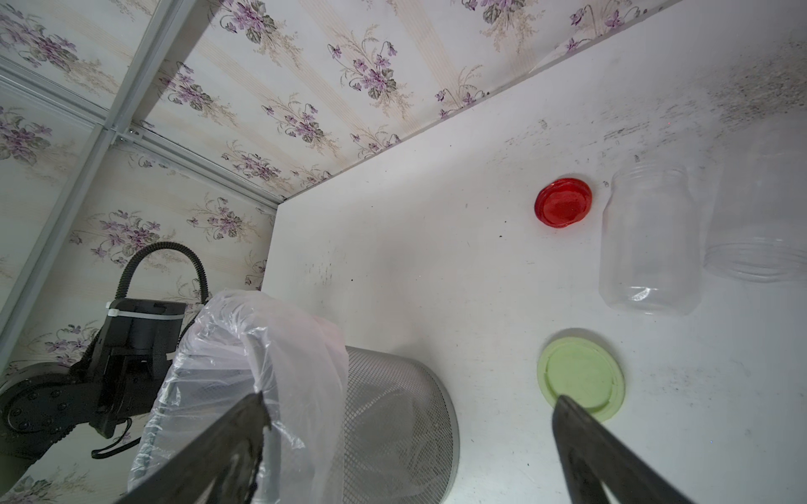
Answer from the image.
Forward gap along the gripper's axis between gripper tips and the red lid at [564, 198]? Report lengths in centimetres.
around 29.5 cm
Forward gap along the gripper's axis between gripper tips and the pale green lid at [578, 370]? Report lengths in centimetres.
around 15.9 cm
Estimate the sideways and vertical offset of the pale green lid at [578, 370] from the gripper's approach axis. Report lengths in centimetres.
right by 18.5 cm and down by 15.8 cm
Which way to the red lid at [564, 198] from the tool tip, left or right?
right
